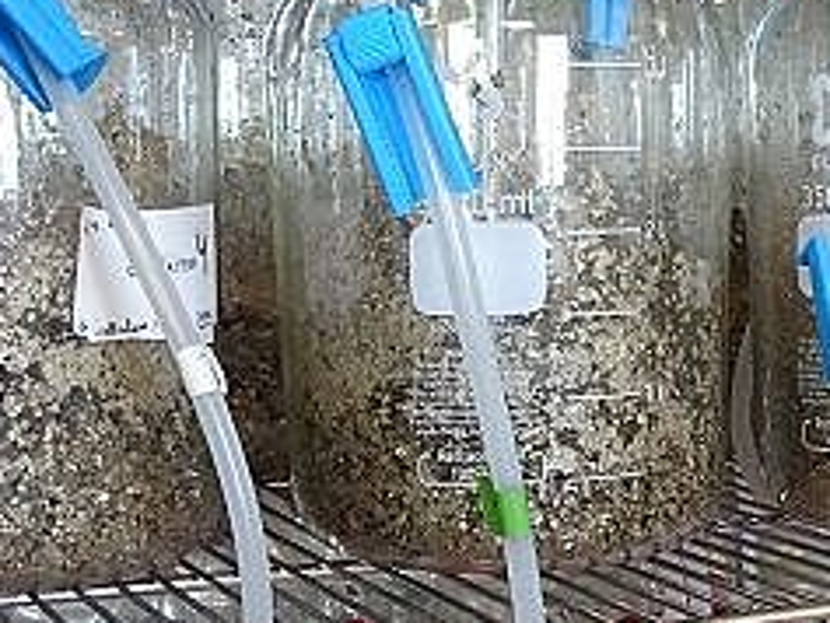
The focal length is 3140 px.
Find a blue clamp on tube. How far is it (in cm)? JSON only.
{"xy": [379, 110], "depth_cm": 104.8}
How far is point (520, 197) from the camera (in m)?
1.134
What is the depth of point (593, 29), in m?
1.156
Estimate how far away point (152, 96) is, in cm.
112.1
